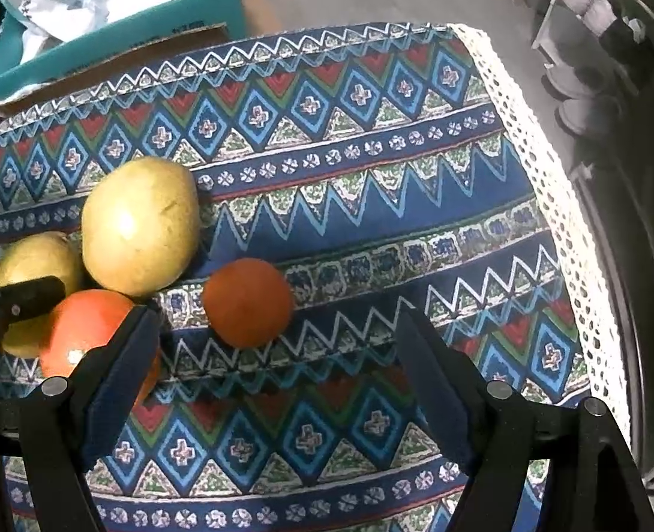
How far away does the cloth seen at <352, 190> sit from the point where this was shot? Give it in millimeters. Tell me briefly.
Depth: 227 millimeters.

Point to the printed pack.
I don't see the printed pack anywhere in the frame.

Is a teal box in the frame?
yes

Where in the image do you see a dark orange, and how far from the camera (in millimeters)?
<248, 302>, 170 millimeters

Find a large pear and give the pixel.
<140, 226>

